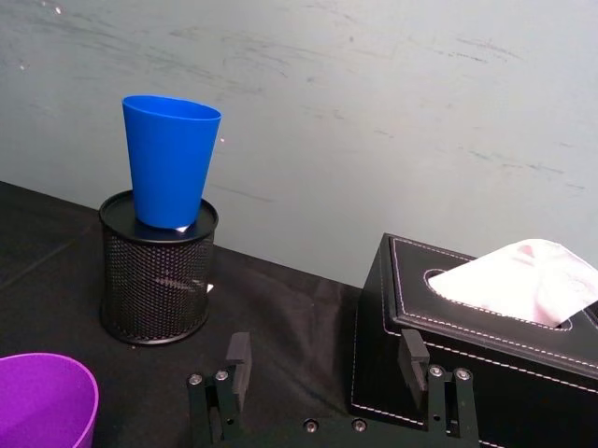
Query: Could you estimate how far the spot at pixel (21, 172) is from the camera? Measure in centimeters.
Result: 78.2
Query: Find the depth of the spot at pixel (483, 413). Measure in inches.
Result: 9.8
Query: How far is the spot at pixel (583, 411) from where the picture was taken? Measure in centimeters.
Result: 23.5
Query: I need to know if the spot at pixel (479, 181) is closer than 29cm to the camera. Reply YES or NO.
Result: NO
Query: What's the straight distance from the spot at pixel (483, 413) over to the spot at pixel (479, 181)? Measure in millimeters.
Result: 425
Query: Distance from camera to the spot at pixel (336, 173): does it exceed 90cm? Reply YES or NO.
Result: NO
